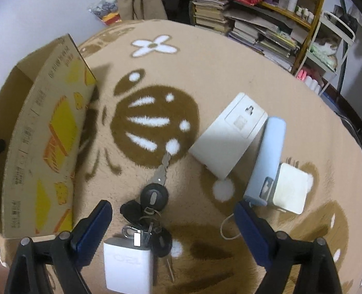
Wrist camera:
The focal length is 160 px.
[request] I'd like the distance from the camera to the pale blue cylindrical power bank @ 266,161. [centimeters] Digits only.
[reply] 15.3
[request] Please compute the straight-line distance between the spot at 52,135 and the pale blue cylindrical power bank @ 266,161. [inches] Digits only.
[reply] 9.3
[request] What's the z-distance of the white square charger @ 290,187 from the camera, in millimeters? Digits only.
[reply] 141
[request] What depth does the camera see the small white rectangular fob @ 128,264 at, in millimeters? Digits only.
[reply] 118
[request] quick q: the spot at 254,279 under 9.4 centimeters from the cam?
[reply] no
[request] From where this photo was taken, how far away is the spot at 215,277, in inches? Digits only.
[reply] 5.0
